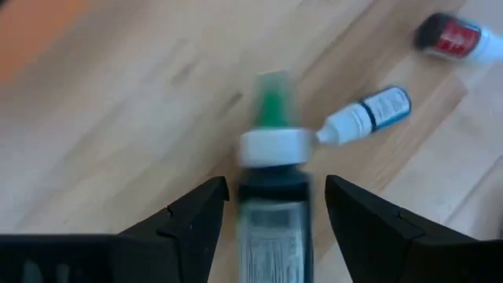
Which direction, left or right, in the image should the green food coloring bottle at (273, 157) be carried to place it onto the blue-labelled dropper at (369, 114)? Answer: right
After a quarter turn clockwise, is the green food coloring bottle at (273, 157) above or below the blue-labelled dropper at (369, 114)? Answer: above
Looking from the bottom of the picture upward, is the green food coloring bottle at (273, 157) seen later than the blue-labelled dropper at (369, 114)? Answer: no
